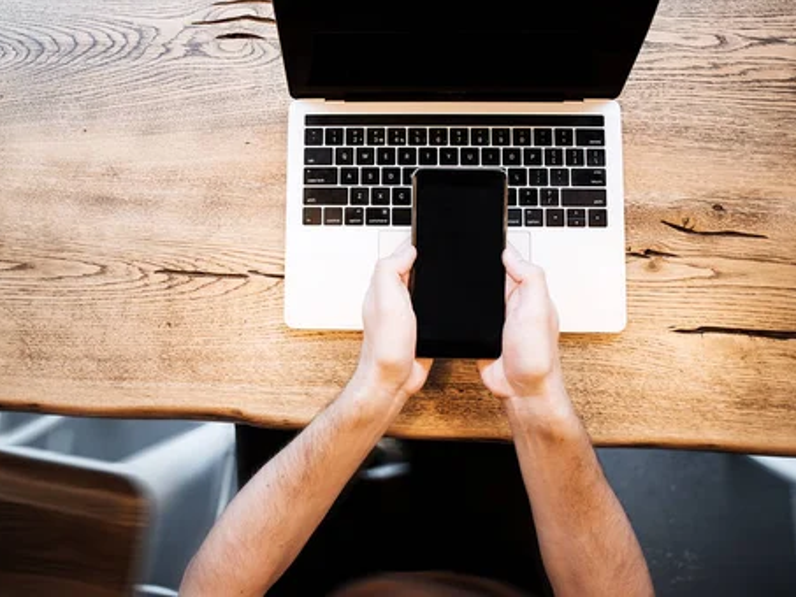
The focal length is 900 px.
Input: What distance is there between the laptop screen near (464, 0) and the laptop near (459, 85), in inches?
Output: 3.3 in
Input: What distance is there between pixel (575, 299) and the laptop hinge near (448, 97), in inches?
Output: 8.3 in
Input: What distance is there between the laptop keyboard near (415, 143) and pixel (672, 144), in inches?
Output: 9.4 in
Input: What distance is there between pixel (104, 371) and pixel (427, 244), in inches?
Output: 12.4 in
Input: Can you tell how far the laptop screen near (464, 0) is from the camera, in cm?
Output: 72.6 cm
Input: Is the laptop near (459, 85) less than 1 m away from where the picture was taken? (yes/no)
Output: yes
